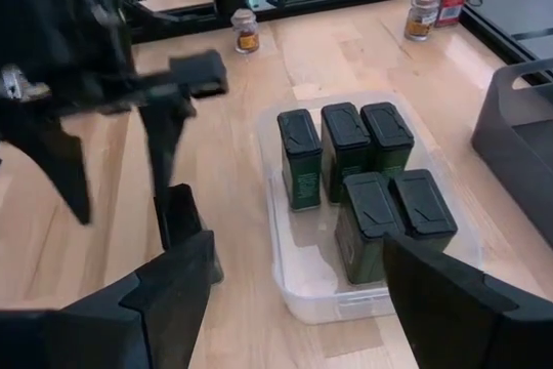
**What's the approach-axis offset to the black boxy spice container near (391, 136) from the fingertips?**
17.9 cm.

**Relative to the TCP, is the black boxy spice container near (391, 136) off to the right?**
Yes.

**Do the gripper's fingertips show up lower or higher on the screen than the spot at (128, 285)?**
Higher.

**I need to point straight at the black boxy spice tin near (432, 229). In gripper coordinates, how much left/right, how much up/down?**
Right: 10.1 cm, then down: 4.9 cm.

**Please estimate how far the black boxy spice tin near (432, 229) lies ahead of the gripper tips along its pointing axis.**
10.1 cm.

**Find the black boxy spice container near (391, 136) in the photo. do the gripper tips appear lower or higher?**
Lower.

